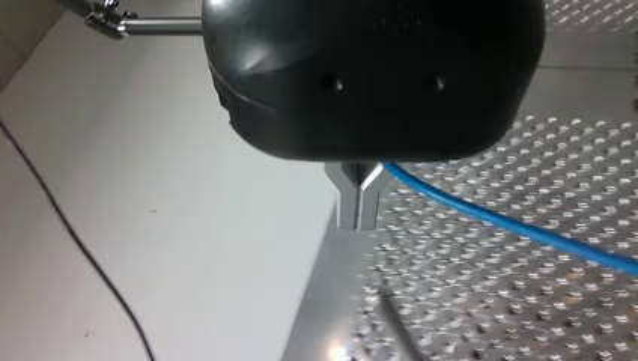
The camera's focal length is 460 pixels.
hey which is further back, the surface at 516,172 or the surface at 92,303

surface at 92,303

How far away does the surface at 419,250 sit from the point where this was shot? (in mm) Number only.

403

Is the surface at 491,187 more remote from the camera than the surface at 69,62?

no

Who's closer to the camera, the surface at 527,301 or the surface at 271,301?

surface at 527,301

